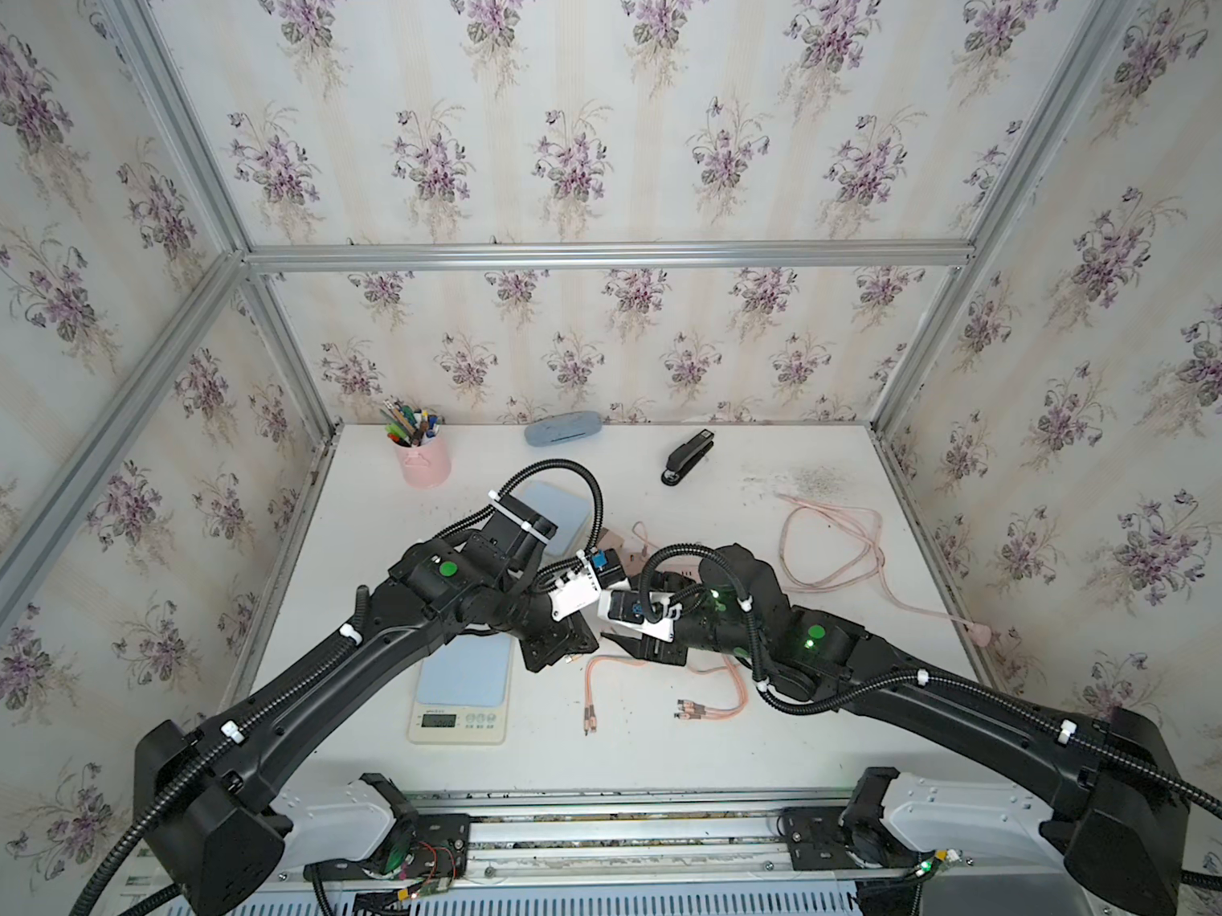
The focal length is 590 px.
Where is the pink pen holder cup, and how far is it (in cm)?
(428, 465), 105.5 cm
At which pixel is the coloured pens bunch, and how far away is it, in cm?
(410, 428), 107.3 cm
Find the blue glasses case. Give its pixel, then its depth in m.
(563, 427), 1.181 m
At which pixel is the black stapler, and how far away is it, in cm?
(682, 460), 110.4 cm
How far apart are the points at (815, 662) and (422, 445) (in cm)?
74.2
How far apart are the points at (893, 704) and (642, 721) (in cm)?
41.7
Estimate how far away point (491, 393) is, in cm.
119.4
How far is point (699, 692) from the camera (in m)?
0.87
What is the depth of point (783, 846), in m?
0.75
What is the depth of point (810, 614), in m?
0.59
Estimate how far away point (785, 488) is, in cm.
112.3
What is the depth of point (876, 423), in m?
1.26
